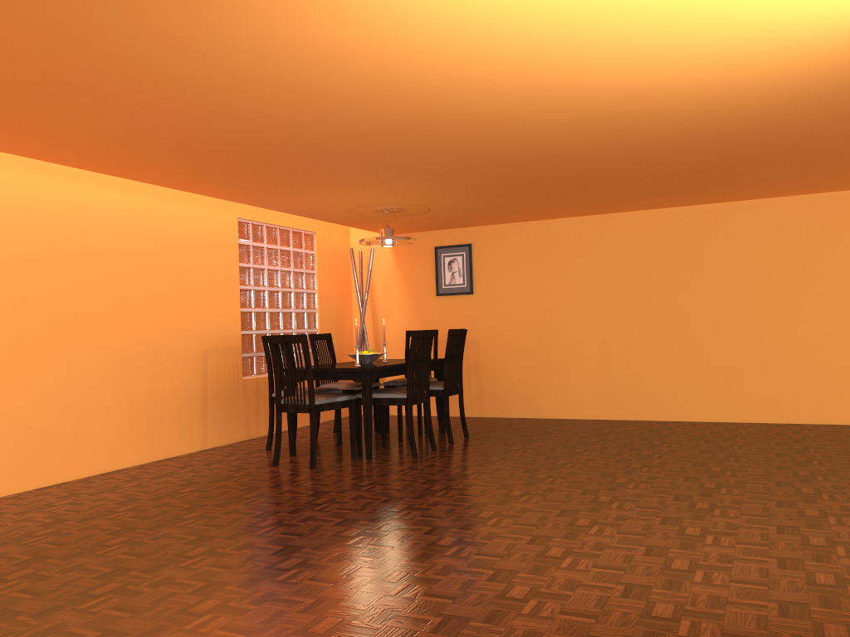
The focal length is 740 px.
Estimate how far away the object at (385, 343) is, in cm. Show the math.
Edges: (384, 318), (385, 363)
Actual size: about 33.5 cm
Apparent size = sqrt((385 - 384)^2 + (363 - 318)^2) = 45 px
Depth = focal length * actual size / apparent size = 740 * 33.5 / 45 = 550.9 cm
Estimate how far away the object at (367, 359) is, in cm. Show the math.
Edges: (346, 356), (382, 357)
Actual size: about 25.6 cm
Apparent size = sqrt((382 - 346)^2 + (357 - 356)^2) = 36 px
Depth = focal length * actual size / apparent size = 740 * 25.6 / 36 = 526.2 cm
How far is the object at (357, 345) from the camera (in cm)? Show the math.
Edges: (355, 319), (358, 366)
Actual size: about 31.5 cm
Apparent size = sqrt((358 - 355)^2 + (366 - 319)^2) = 47 px
Depth = focal length * actual size / apparent size = 740 * 31.5 / 47 = 496.0 cm
